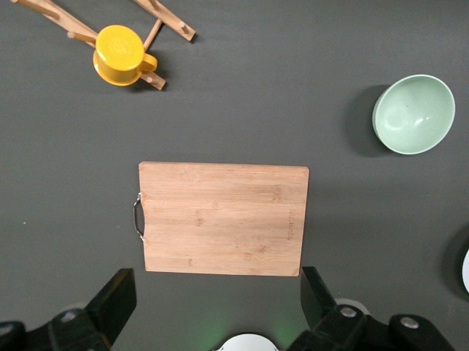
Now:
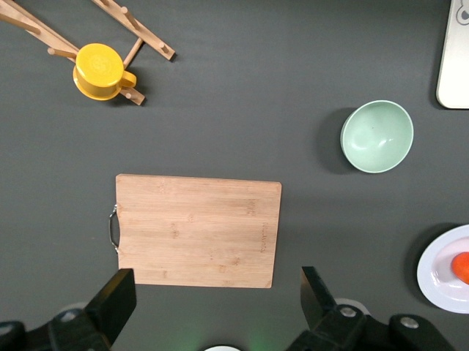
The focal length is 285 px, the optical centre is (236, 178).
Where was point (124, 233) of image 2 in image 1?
[148, 221]
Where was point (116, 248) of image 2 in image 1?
[141, 236]
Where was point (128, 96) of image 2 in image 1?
[149, 80]
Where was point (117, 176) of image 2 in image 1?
[140, 164]
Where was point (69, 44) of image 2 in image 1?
[87, 28]
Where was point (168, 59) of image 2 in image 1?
[188, 40]
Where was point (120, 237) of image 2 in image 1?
[145, 225]
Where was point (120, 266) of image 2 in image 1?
[146, 254]
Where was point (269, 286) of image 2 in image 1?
[296, 274]
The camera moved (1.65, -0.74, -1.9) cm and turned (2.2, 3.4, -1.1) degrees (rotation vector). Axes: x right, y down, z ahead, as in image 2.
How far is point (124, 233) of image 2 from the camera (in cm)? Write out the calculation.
Match in image 1: (148, 221)
Lens distortion: small
Without the rotation = (148, 221) rotated by (-2.2, -3.4, 1.1) degrees = (128, 231)
Parallax in x = 128 - 124 = 4 px, too small to triangulate
Depth ≈ 59.0 cm
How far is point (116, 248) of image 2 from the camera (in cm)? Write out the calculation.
Match in image 1: (141, 236)
Lens distortion: small
Without the rotation = (141, 236) rotated by (-2.2, -3.4, 1.1) degrees = (120, 247)
Parallax in x = 120 - 116 = 4 px, too small to triangulate
Depth ≈ 60.3 cm
